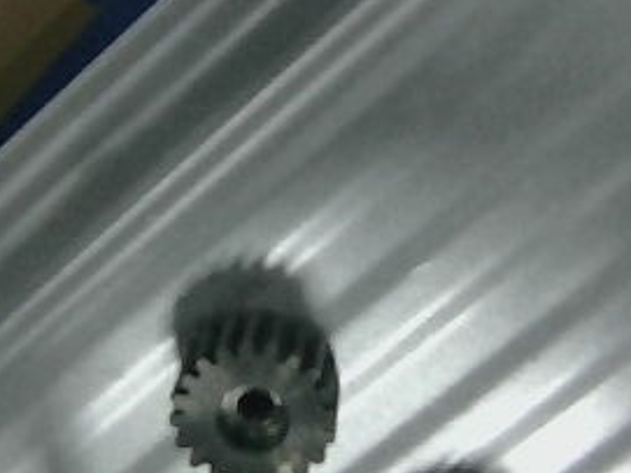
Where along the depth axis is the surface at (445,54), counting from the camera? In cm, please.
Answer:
~13.3 cm
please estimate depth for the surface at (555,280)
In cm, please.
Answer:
~14.1 cm
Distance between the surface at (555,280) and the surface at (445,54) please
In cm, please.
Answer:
~3.3 cm
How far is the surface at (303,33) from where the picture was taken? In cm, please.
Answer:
~13.2 cm
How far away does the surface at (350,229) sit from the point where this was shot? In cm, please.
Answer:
~14.0 cm
